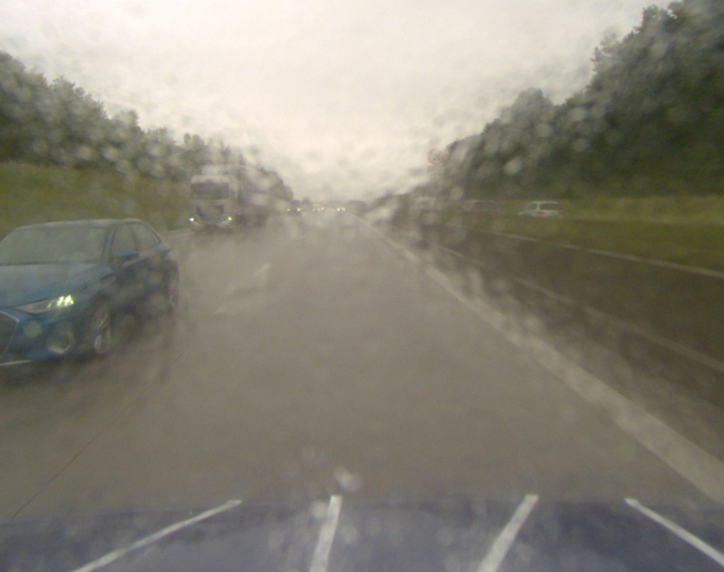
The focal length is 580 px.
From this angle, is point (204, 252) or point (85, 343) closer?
point (85, 343)

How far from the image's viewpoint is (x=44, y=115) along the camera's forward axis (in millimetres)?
64908

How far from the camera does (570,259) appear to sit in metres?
7.27

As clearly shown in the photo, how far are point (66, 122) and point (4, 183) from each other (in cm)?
4068

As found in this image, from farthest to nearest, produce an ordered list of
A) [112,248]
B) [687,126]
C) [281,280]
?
1. [687,126]
2. [281,280]
3. [112,248]

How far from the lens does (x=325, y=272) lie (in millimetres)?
13721

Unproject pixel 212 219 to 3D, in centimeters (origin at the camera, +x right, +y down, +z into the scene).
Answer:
(-852, -380, 3186)

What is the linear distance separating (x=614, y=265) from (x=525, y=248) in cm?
214

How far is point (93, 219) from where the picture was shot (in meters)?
36.8

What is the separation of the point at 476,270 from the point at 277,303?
164 inches

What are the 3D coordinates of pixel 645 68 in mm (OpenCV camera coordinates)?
(36472, -28275, 72991)

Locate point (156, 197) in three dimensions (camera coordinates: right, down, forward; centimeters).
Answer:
(-2210, -952, 5983)

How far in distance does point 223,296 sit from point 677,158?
6835cm

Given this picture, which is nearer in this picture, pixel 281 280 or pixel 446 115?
pixel 281 280

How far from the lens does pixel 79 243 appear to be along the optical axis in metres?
6.71

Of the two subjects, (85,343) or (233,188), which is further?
(233,188)

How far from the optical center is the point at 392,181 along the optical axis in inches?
1031

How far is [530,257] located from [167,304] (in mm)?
5226

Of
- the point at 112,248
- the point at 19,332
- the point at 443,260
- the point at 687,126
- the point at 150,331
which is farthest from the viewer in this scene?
the point at 687,126

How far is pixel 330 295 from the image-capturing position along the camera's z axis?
10.3 m

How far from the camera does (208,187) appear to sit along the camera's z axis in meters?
33.4

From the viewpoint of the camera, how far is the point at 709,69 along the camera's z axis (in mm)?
60135

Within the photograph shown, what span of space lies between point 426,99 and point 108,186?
3905cm
